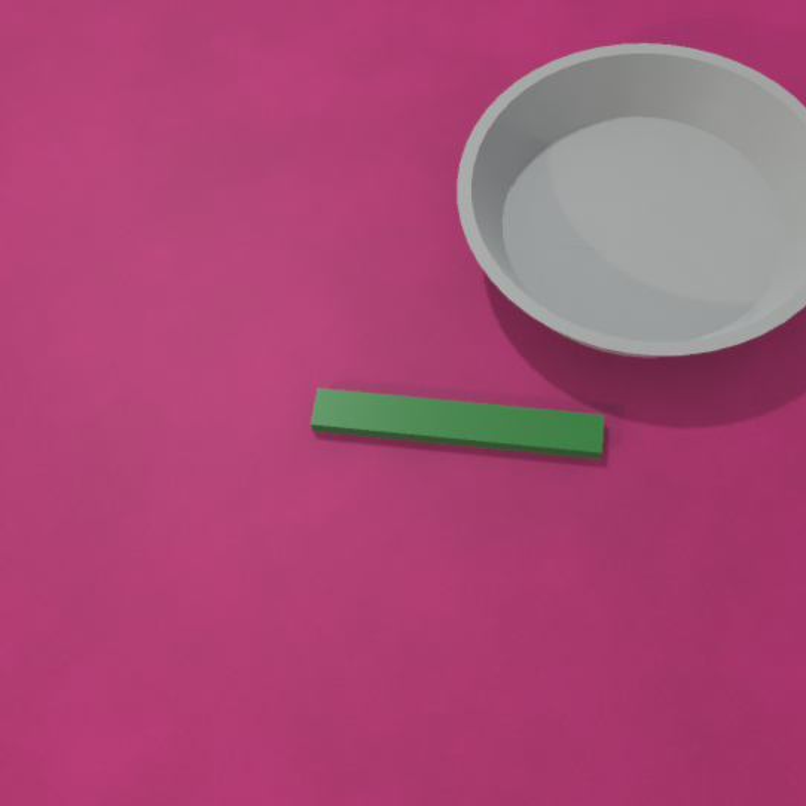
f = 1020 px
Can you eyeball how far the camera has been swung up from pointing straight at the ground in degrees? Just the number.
27
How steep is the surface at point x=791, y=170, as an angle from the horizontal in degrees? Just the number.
62
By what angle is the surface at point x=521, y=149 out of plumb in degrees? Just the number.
28
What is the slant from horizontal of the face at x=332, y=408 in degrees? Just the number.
0
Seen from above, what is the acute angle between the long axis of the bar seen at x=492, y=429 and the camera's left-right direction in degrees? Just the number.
8
